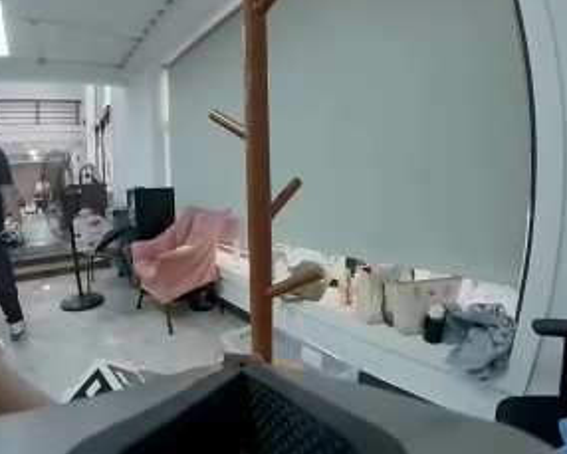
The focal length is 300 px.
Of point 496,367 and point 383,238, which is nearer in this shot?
point 496,367

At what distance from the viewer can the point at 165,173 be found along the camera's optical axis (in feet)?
12.19

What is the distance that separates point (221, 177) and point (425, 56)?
1994 millimetres

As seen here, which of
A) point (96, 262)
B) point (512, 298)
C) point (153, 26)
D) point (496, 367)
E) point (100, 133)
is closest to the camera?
point (496, 367)

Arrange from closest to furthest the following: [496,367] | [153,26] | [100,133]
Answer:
[496,367] → [153,26] → [100,133]

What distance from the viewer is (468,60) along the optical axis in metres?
1.21

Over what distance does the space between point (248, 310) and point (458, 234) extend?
1.60m

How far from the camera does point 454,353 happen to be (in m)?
1.22

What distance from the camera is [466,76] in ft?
4.07

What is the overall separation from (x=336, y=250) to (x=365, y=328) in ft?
1.87

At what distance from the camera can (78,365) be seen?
158.8 cm

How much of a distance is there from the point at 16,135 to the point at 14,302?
5.03 meters

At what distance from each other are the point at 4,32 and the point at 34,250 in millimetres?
2892

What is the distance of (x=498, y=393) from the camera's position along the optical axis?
1065 mm

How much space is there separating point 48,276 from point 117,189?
1974 millimetres

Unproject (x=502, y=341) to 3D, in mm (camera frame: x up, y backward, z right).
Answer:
(-455, -1047, 890)

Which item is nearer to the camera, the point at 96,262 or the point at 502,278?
the point at 502,278

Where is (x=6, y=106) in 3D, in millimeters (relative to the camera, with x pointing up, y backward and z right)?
(2600, -4476, -5744)

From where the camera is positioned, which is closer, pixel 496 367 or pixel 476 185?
pixel 496 367

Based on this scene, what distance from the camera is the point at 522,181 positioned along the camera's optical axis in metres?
1.15

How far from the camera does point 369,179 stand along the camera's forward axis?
171.4 cm

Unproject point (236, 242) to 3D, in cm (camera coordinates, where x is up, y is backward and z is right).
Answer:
(-14.0, -258.8, -40.5)

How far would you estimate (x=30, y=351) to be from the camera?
1626mm
